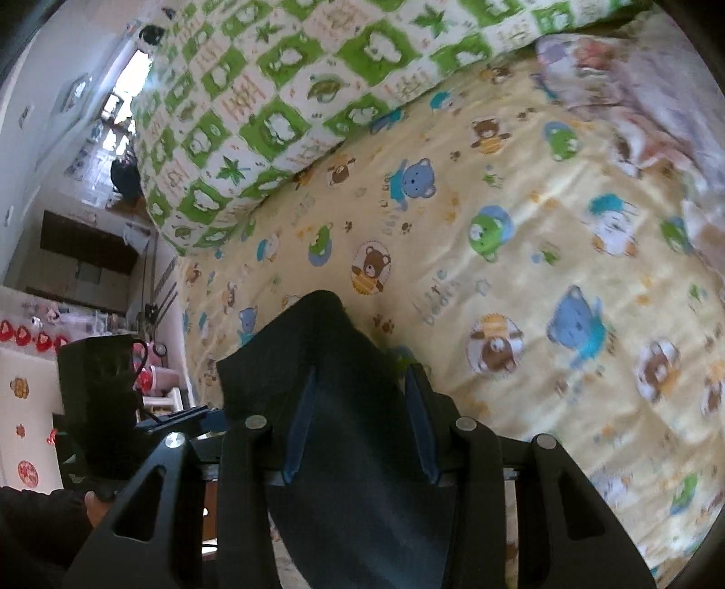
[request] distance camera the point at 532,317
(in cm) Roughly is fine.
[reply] 12
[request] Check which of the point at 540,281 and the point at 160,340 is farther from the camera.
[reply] point at 160,340
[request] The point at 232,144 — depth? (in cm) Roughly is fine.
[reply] 18
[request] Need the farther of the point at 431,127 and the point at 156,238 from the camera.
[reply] point at 156,238
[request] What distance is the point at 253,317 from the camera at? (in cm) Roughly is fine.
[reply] 22
